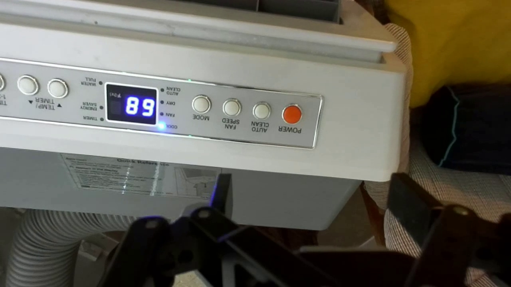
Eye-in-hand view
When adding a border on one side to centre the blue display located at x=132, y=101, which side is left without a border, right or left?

Right

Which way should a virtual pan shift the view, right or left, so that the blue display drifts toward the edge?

Right

